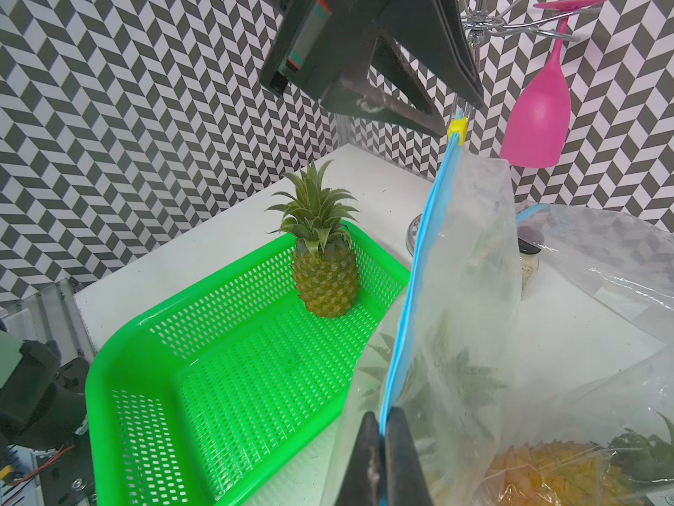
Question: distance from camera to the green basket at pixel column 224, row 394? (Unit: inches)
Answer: roughly 15.6in

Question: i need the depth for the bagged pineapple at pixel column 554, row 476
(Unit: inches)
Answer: roughly 8.6in

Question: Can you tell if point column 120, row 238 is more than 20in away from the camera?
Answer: yes

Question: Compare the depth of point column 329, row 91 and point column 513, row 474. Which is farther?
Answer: point column 513, row 474

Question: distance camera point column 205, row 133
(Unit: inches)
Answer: roughly 25.2in

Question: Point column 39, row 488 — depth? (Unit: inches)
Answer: roughly 13.7in

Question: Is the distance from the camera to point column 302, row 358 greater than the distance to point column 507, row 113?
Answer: no

